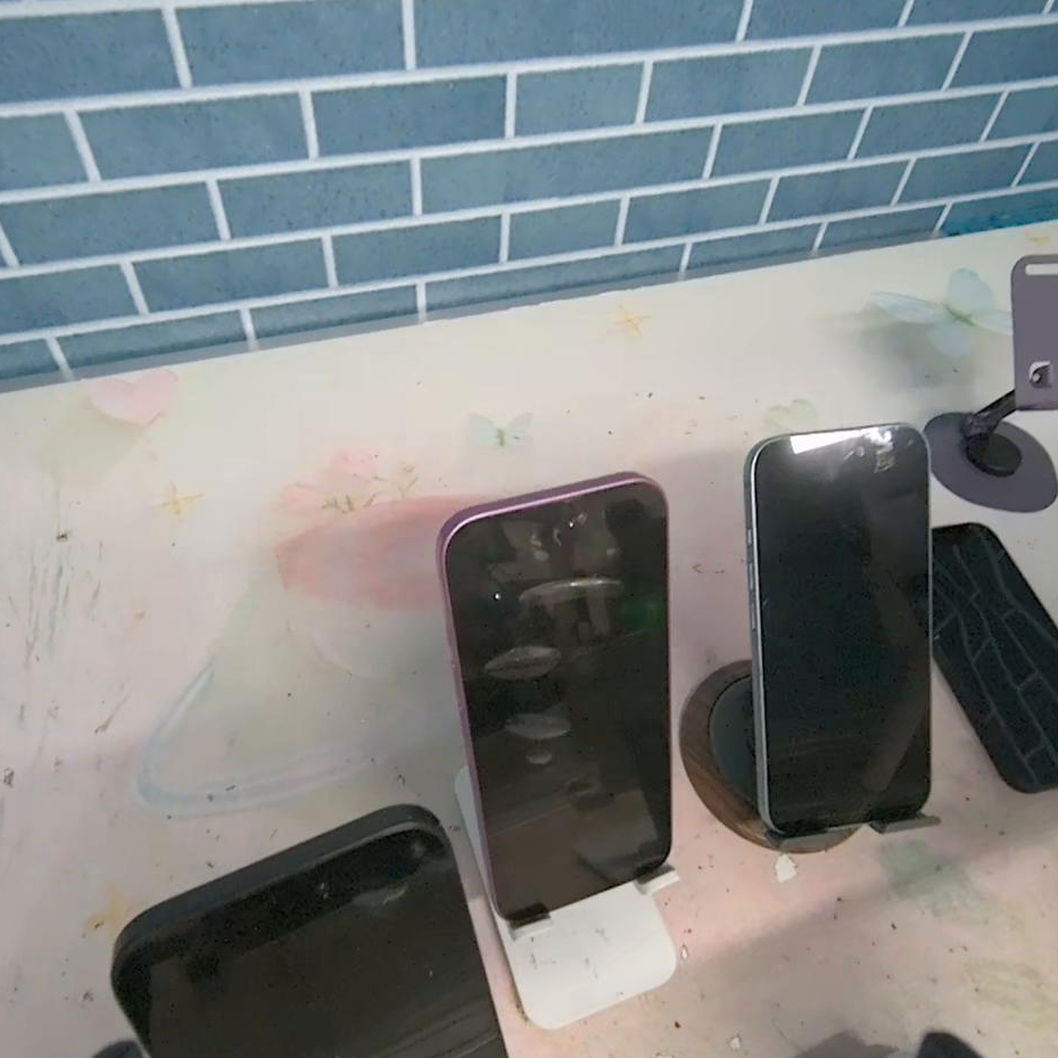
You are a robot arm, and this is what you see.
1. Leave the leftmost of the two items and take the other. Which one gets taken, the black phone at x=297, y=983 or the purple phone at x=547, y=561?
the purple phone
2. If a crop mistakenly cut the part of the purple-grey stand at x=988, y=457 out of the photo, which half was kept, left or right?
left
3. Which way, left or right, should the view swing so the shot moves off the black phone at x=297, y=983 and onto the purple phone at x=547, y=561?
right
